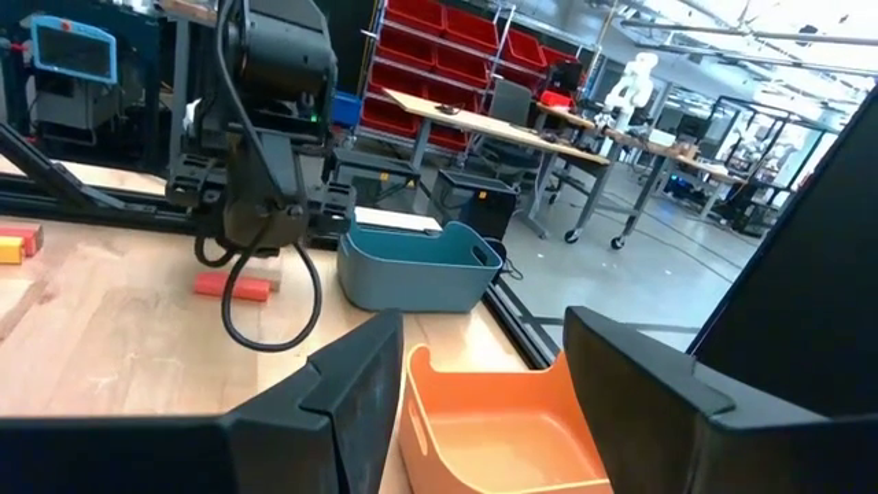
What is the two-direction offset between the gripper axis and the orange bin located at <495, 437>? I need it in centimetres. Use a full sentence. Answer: Aligning the claw with the orange bin located at <495, 437> in the end effector's frame takes 3.9 cm to the right and 24.8 cm down.
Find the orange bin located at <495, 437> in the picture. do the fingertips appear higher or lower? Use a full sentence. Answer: The fingertips are higher in the picture.
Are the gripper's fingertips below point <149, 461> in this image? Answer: No.
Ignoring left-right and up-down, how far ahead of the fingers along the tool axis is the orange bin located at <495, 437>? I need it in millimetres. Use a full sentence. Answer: The axial distance from the jaws to the orange bin located at <495, 437> is 224 mm.
